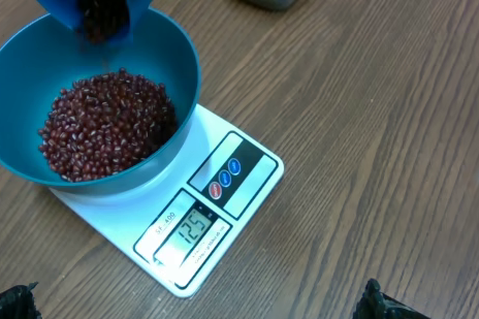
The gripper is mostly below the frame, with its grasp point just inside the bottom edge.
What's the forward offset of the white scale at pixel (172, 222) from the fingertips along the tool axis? 17.2 cm
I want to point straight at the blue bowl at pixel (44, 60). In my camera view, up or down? up
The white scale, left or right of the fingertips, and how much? left 2.3 cm
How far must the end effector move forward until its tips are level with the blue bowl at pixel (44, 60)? 23.7 cm
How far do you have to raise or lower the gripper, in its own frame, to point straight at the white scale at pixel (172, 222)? down 8.0 cm
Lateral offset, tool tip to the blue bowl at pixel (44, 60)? left 13.5 cm
